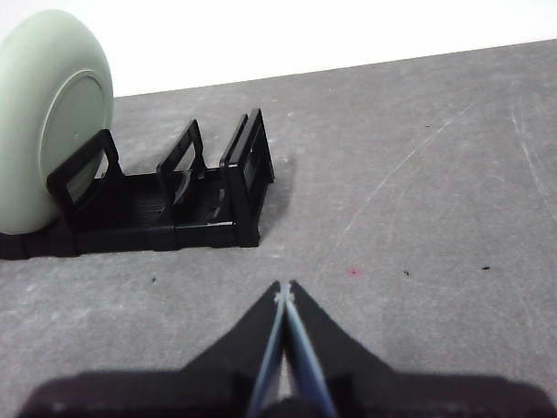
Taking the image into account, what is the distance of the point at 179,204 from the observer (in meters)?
0.378

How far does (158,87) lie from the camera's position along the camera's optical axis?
2.563ft

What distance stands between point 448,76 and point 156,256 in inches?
19.09

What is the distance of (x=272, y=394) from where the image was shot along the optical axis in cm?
10.7

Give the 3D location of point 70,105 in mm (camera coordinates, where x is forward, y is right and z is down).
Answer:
(348, -171, -85)

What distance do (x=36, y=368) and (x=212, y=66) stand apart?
59.8 centimetres

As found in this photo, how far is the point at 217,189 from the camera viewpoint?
1.392 ft

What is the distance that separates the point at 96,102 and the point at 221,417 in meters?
0.397

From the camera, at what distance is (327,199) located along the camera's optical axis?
391 mm

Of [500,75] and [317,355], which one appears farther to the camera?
[500,75]

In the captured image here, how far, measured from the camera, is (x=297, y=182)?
425mm

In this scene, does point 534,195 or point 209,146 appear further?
point 209,146

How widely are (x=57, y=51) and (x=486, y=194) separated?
363 millimetres

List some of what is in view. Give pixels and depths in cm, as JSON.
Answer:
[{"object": "green plate", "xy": [43, 121], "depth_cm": 31.7}]

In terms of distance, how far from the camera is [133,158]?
0.545m

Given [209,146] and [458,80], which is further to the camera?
[458,80]

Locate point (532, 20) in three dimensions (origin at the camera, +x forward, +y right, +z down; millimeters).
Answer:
(655, 404, -300)

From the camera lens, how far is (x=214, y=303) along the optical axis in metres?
0.301
